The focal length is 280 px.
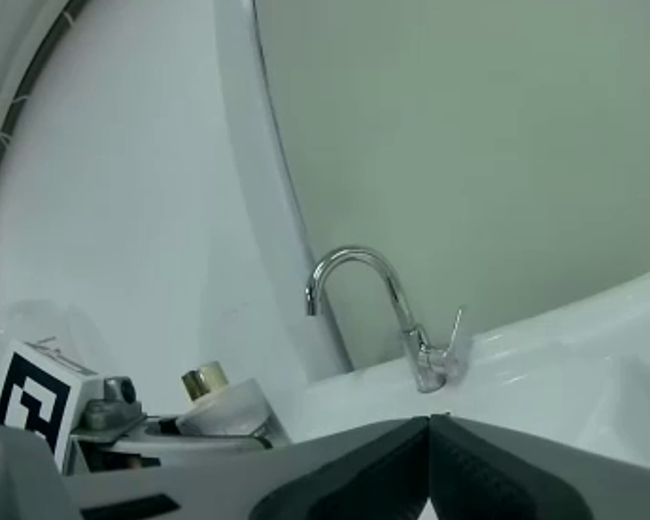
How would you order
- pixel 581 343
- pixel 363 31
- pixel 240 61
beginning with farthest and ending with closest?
pixel 240 61, pixel 363 31, pixel 581 343

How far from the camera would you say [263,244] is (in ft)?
2.02

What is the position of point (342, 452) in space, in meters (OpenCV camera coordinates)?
(0.002, 0.057, 0.077)

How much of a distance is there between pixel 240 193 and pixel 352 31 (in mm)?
506

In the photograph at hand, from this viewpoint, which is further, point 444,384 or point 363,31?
point 363,31

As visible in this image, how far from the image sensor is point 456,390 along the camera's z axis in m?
0.38

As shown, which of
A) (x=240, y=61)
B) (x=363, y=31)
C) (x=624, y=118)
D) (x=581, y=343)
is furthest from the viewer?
(x=240, y=61)

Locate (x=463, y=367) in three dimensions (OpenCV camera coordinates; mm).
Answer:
(226, 186, 422)

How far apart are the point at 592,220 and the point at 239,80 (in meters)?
0.91

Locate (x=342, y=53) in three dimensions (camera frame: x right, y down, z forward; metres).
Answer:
(0.013, -0.525, 0.666)

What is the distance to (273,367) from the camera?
0.61m

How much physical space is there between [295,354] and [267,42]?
839mm

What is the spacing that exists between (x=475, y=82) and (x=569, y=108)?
0.760 ft

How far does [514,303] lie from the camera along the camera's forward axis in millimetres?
522

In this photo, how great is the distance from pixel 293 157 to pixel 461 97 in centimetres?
42.8

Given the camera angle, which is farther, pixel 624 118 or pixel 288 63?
pixel 288 63

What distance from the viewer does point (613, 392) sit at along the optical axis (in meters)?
0.24

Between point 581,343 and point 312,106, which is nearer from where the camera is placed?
point 581,343

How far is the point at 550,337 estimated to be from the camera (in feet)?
1.19

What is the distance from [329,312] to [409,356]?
0.31 meters

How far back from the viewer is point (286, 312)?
1.980ft

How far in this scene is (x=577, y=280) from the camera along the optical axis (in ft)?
1.51

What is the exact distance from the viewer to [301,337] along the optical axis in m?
0.61
